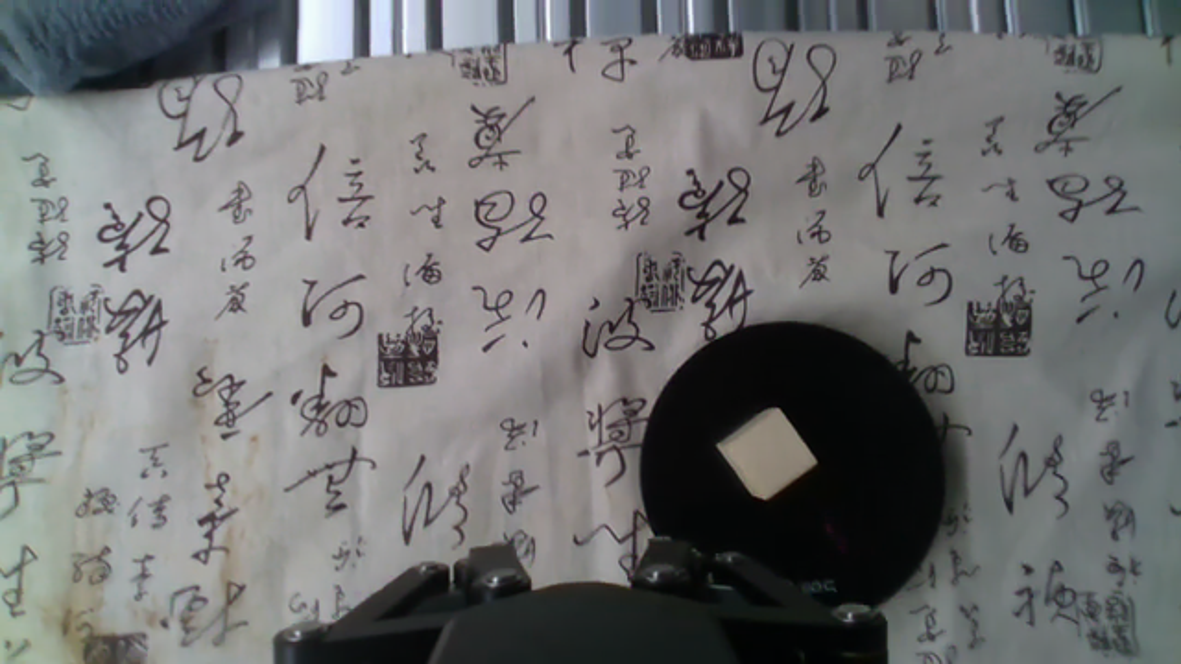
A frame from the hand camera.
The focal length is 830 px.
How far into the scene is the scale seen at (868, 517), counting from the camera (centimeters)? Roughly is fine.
41 cm, roughly.
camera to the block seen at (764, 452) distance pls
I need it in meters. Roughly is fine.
Roughly 0.38 m from the viewpoint.
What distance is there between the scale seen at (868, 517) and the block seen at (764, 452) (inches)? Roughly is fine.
It comes to 3 in.
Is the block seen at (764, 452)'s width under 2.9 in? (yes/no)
yes
